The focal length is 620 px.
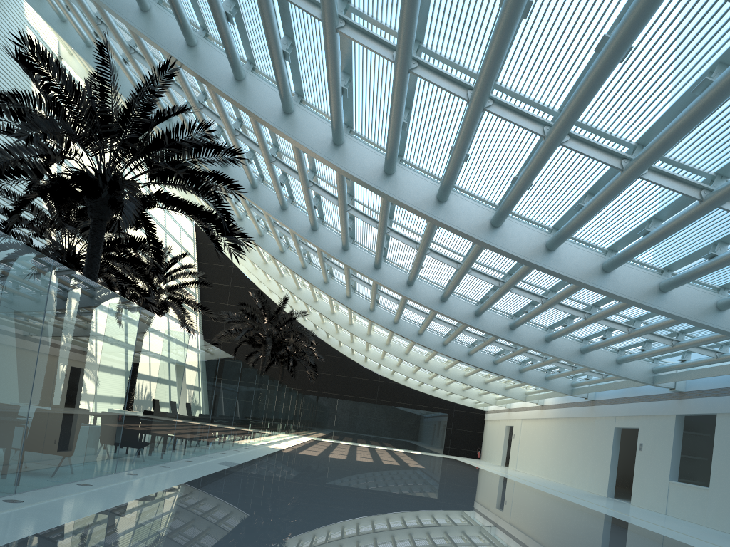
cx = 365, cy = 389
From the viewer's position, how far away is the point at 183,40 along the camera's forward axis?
10064 mm

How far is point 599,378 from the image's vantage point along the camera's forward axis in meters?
19.5

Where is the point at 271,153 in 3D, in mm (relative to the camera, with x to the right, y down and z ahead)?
(-1981, -4983, 13136)

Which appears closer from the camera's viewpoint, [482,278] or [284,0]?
[284,0]

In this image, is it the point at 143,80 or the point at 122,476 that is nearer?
the point at 122,476

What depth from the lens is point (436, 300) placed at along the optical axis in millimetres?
16029

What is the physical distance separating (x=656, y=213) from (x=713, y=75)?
10.1 ft

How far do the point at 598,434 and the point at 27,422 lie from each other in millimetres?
18611

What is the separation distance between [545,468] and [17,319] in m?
23.7

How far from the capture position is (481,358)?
2207 cm

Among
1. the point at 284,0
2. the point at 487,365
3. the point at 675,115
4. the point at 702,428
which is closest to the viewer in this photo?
the point at 675,115

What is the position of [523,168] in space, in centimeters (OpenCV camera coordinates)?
(217, -302, 851)

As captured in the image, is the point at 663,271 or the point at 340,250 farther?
the point at 340,250

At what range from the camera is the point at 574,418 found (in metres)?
24.0

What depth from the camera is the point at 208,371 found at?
1459 centimetres

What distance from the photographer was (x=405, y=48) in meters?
6.61

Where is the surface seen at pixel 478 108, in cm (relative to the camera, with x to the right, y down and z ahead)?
(128, -316, 701)

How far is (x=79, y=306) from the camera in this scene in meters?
7.76

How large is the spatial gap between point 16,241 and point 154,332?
437cm

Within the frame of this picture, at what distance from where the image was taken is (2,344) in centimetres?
624

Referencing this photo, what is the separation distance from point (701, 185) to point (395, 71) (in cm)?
369

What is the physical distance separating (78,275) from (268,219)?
11592mm

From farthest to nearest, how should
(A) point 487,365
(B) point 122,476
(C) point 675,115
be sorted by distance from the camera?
(A) point 487,365, (B) point 122,476, (C) point 675,115
